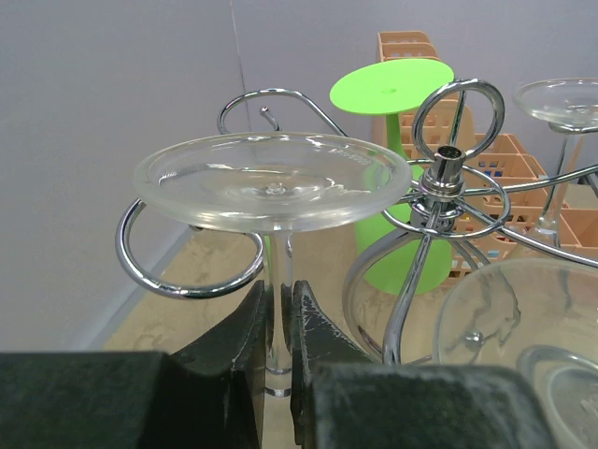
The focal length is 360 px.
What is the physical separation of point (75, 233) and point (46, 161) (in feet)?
0.319

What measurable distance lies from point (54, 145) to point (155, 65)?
217mm

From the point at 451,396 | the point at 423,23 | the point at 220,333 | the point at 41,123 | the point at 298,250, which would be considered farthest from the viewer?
the point at 423,23

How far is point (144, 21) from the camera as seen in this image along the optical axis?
52.4 cm

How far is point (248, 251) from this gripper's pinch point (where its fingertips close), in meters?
0.475

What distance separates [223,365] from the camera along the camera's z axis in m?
0.069

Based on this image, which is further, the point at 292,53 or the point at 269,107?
the point at 269,107

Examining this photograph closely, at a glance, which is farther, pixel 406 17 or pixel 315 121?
pixel 315 121

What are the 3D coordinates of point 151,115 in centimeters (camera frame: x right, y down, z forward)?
(-23.8, -17.6, 56.6)

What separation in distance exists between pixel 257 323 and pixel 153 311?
19.07 inches

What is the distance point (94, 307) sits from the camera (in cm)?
50.8

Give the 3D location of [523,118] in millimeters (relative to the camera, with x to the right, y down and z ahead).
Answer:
(436, -216, 712)

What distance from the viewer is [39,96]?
39.5 cm

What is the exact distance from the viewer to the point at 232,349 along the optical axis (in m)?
0.079

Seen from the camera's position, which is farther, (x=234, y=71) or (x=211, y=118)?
(x=234, y=71)

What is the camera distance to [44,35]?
39.0 cm

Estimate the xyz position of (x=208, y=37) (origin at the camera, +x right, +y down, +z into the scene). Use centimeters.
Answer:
(-17.9, -35.8, 68.1)

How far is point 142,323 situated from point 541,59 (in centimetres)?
80.2

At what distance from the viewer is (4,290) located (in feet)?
1.271

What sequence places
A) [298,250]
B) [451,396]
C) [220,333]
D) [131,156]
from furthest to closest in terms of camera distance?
[298,250] → [131,156] → [220,333] → [451,396]

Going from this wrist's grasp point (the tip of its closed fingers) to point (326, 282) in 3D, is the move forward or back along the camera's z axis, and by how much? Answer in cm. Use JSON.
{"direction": "forward", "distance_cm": 40.3}

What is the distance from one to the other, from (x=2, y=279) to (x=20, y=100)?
0.190 metres

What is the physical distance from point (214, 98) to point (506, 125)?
594 millimetres

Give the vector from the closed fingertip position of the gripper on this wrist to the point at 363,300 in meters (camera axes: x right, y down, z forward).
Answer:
(0.093, 0.079, 0.371)

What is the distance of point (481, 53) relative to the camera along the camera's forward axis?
669mm

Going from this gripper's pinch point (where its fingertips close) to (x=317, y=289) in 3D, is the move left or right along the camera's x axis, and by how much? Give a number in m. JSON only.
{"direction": "right", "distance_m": 0.028}

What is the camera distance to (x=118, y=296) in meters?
0.545
